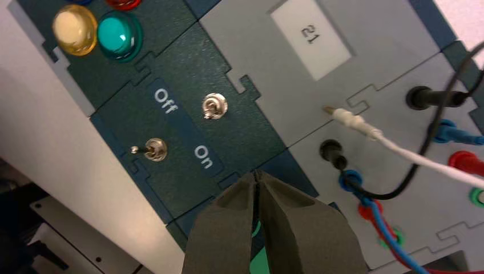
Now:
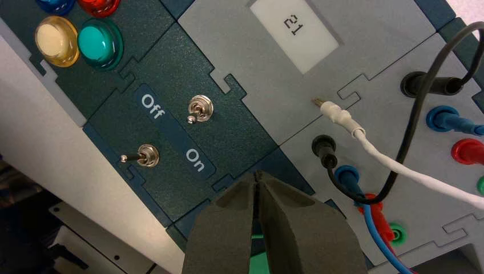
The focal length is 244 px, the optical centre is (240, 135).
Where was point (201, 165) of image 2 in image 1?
[209, 162]
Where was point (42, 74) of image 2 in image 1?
[54, 61]
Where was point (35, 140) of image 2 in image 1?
[27, 130]
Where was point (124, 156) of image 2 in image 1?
[135, 147]
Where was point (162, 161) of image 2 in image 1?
[169, 156]
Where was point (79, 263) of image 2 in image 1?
[59, 263]
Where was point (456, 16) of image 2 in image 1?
[457, 39]
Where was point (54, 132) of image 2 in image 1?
[50, 123]
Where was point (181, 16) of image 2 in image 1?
[203, 17]
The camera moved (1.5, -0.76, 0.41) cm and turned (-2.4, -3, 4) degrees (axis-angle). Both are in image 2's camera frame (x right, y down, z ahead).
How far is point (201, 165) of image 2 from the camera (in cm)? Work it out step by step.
Match in image 1: (209, 162)
Lens distortion: small
Without the rotation = (209, 162) rotated by (2.4, 3, -4) degrees = (224, 153)
Shift in x = 224 - 201 = 23 px
Pixels from centre = 224 - 240 = -16 px
Depth = (focal length * move right - pixels from centre * move ahead) / shift = (244 * 1.5 - (-16) * 0.41) / 23 = (366 - (-6.56)) / 23 = 372.56 / 23 = 16.2 cm
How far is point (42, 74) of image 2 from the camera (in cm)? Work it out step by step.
Match in image 1: (54, 61)
Lens distortion: small
Without the rotation = (54, 61) rotated by (2.4, 3, -4) degrees = (66, 65)
Shift in x = 66 - 42 = 24 px
Pixels from centre = 66 - 240 = -174 px
Depth = (focal length * move right - pixels from centre * move ahead) / shift = (244 * 1.5 - (-174) * 0.41) / 24 = (366 - (-71.34)) / 24 = 437.34 / 24 = 18.2 cm
